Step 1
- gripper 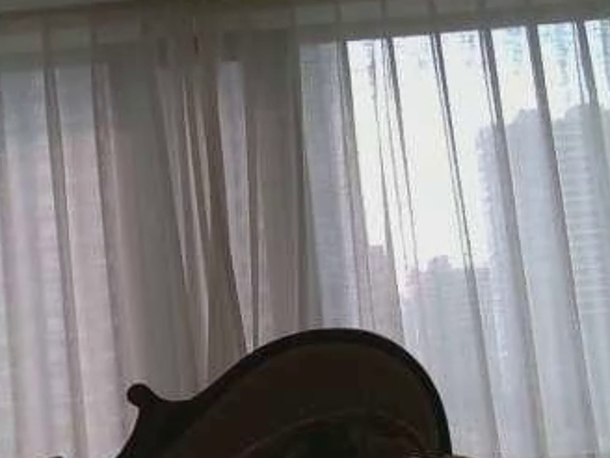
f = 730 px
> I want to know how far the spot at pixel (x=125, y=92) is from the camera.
Relative to the camera, the spot at pixel (x=125, y=92) sits at a depth of 8.5 feet.
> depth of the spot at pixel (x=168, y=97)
Along the camera's viewing axis, the spot at pixel (x=168, y=97) is 8.6 feet out.
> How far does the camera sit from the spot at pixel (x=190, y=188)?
In camera coordinates, the spot at pixel (x=190, y=188) has a depth of 8.4 feet.
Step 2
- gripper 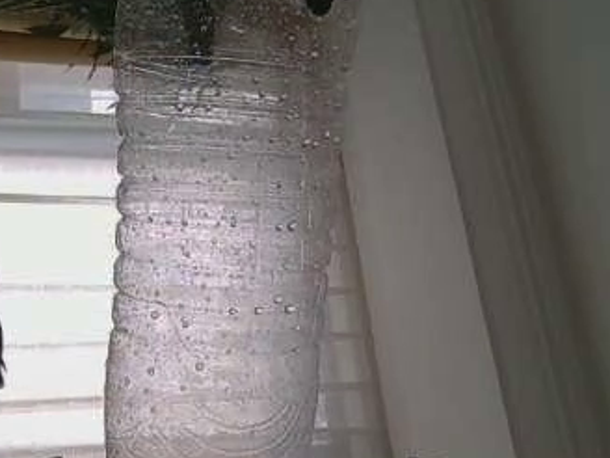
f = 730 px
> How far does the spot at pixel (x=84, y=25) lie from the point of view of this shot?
In camera coordinates, the spot at pixel (x=84, y=25) has a depth of 7.5 feet.
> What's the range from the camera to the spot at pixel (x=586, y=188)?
The spot at pixel (x=586, y=188) sits 6.9 feet from the camera.
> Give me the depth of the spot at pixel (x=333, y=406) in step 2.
Looking through the camera, the spot at pixel (x=333, y=406) in step 2 is about 8.8 feet away.
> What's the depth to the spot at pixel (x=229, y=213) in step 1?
Measured from the camera, the spot at pixel (x=229, y=213) in step 1 is 8.4 feet away.
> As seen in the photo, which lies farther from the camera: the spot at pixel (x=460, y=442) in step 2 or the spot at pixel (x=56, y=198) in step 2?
Comparing how far the spot at pixel (x=460, y=442) in step 2 and the spot at pixel (x=56, y=198) in step 2 are from the camera, the farther is the spot at pixel (x=56, y=198) in step 2.
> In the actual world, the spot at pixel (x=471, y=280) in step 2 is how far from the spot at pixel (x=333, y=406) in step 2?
A string stretched from the spot at pixel (x=471, y=280) in step 2 to the spot at pixel (x=333, y=406) in step 2 would measure 2.7 feet.
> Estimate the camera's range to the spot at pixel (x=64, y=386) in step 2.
The camera is separated from the spot at pixel (x=64, y=386) in step 2 by 7.8 feet.
